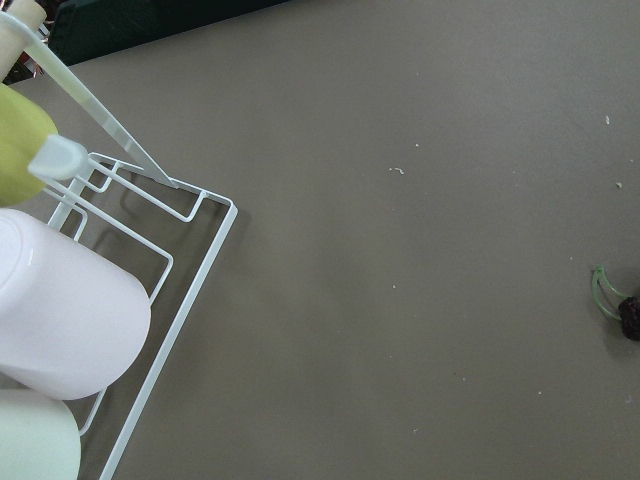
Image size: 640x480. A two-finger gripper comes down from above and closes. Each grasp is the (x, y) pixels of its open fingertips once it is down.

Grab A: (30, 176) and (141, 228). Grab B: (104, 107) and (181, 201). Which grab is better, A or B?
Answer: A

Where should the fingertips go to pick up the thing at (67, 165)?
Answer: [[39, 194], [113, 229]]

